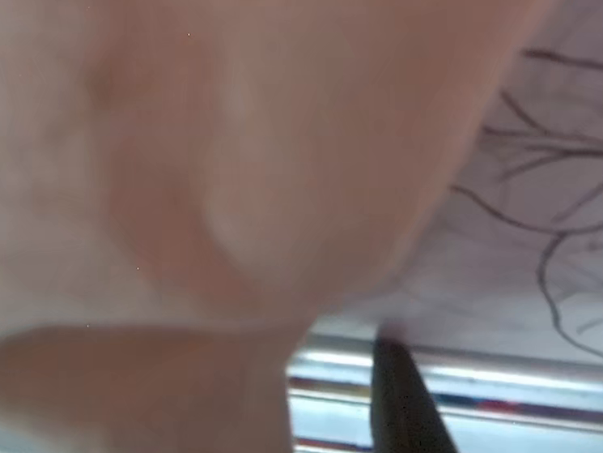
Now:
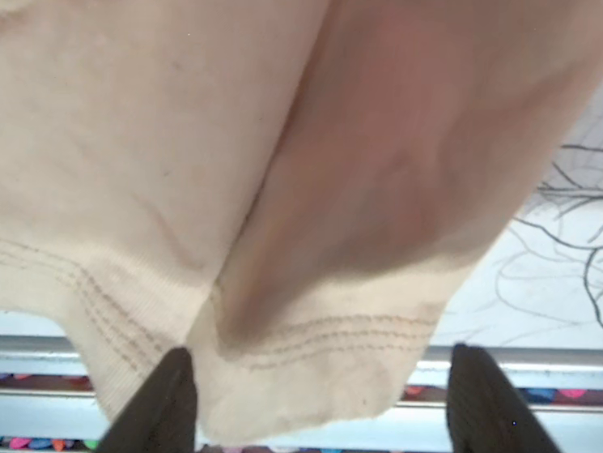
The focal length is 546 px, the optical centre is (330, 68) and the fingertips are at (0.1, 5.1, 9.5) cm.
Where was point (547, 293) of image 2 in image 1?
[475, 286]
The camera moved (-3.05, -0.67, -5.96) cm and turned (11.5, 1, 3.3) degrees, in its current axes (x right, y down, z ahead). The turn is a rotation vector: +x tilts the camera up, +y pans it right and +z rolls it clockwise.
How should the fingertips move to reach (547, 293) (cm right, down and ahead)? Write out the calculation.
Same point in image 1: (475, 286)
Lens distortion: small
With the camera's turn undone = (475, 286) rotated by (-11.5, -1, -3.3) degrees = (497, 415)
Shift in y = 415 - 293 = 122 px
Pixels from centre = 415 - 68 = 347 px
Depth = (focal length × move down - pixels from centre × move ahead) / shift = (546 × (-0.67) - 347 × (-5.96)) / 122 = (-365.82 - (-2068.12)) / 122 = 1702.3 / 122 = 14.0 cm
Right of the camera ≈ 5.5 cm
Down from the camera ≈ 5.3 cm
Offset = (right, down, depth) - fingertips = (5.5, 5.3, 14.0) - (0.1, 5.1, 9.5) = (5.4, 0.2, 4.5) cm
Between the fingers? no
